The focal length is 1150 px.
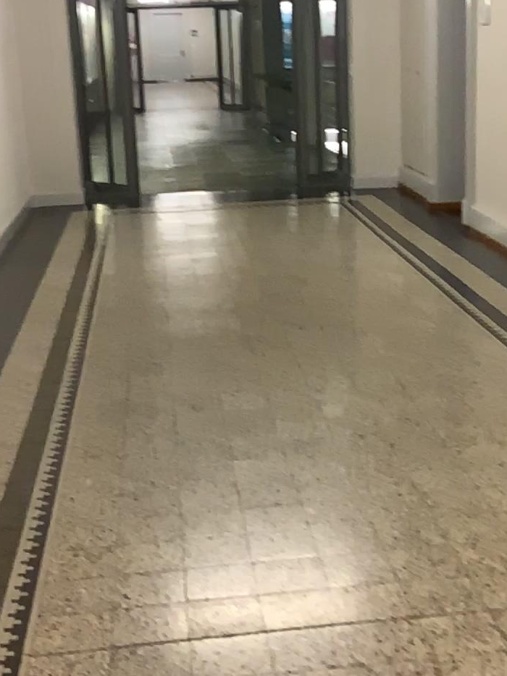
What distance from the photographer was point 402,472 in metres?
4.02

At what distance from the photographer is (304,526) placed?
3633 mm

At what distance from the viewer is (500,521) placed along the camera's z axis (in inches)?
142

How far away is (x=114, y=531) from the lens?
3.66 m

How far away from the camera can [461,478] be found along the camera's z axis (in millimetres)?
3942

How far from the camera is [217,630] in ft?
9.99
